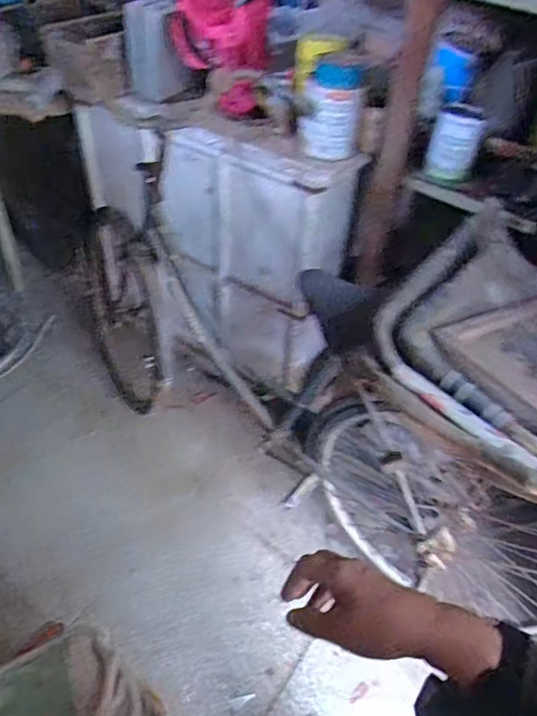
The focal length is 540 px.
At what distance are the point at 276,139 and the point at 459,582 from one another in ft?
3.543

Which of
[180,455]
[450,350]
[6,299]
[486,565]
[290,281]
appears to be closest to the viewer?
[450,350]

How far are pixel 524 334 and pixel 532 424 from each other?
9.52 inches

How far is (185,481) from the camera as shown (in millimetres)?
1569

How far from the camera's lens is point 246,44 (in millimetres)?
1204

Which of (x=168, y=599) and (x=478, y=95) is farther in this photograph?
(x=168, y=599)

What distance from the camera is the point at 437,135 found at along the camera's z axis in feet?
3.941

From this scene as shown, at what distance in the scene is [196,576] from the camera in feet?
4.798

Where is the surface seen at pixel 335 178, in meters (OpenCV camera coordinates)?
(0.153, -0.410, 1.234)

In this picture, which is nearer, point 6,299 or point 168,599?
point 168,599

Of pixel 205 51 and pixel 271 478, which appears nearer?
pixel 205 51

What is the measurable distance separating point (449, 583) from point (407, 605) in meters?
0.948

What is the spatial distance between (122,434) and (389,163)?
1.068m

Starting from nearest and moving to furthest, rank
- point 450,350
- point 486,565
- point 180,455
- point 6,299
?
point 450,350 < point 486,565 < point 180,455 < point 6,299

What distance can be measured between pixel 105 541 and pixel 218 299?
29.53 inches

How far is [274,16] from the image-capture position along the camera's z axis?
4.011ft

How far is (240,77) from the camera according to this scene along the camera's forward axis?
1.158 metres

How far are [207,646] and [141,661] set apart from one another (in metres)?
0.157

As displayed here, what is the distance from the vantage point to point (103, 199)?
1670 millimetres

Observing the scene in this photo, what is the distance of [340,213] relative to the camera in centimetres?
137.4

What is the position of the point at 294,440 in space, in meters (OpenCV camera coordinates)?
(0.065, 0.203, 1.335)

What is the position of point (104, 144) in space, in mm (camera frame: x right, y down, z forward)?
(-470, -611, 1546)

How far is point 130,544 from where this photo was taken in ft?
4.918
